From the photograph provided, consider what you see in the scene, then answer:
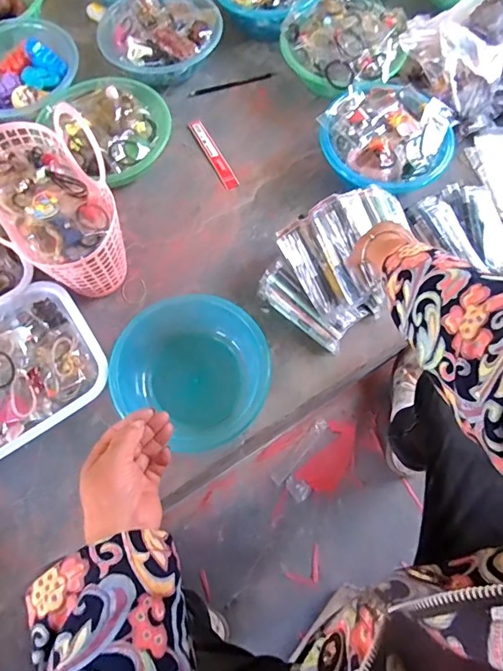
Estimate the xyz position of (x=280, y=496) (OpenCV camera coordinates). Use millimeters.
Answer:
(54, 298, 822)

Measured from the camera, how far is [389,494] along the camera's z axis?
0.813 metres

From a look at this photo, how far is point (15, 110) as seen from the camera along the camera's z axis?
0.840 meters

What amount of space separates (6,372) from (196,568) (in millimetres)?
455

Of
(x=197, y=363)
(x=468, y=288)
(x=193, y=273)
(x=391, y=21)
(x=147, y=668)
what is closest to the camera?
(x=147, y=668)

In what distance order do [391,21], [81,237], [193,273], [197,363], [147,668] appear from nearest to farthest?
[147,668] < [81,237] < [197,363] < [193,273] < [391,21]

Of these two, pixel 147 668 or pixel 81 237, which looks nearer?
pixel 147 668

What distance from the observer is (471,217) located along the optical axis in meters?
0.745

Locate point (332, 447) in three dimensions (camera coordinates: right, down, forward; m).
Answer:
(0.155, 0.214, 0.854)

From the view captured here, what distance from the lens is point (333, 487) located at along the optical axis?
0.827 metres

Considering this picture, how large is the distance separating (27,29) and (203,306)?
697 millimetres

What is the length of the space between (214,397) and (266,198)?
37.7 centimetres

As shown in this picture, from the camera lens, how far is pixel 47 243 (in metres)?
0.642

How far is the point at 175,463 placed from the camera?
2.171 ft

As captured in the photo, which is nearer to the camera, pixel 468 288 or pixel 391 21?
pixel 468 288

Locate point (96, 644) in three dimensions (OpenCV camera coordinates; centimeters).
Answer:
(-10.3, 20.5, 29.6)

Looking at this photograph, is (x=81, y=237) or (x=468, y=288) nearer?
(x=468, y=288)

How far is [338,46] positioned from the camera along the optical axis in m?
0.824

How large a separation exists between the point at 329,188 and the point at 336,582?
697 mm

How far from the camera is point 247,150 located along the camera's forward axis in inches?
33.68

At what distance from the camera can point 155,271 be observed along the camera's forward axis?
76.3cm

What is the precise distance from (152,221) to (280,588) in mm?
677

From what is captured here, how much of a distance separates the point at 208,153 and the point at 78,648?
785 millimetres
